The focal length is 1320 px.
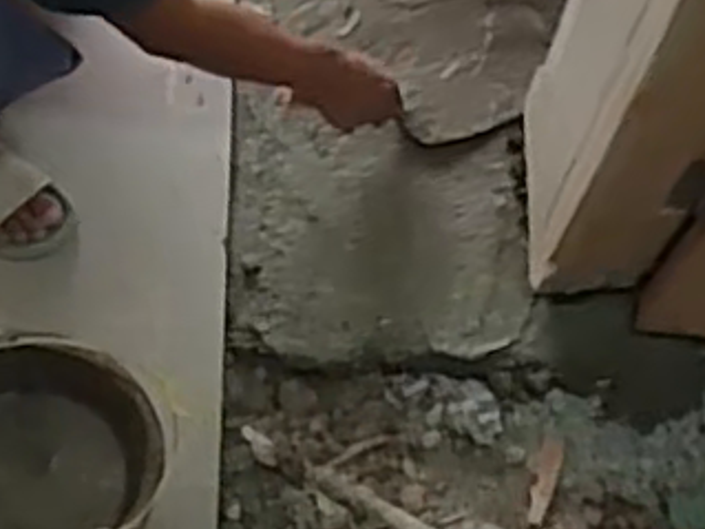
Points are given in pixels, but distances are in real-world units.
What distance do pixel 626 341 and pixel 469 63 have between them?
0.383m

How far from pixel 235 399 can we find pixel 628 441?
1.407 feet

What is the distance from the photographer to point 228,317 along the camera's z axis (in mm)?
1458

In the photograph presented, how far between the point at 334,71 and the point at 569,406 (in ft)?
1.446

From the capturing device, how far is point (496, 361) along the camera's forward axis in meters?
1.462

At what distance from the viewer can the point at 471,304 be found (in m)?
1.462

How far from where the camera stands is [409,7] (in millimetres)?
1613

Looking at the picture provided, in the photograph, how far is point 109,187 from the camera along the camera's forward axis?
1.513m

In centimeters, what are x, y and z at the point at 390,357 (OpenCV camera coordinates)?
(4.0, 10.2, 145.2)

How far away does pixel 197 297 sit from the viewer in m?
1.520

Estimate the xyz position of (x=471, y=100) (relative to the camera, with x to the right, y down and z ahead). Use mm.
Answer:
(138, -190, 1572)

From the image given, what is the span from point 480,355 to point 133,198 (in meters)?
0.431

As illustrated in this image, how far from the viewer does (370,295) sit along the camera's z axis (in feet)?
4.818

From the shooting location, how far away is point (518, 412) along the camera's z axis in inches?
57.45

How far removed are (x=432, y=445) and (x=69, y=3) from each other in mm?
605

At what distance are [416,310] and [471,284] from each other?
69mm

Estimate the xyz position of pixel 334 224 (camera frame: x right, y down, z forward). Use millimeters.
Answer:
(-21, -45, 1500)

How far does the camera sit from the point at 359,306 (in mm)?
1463
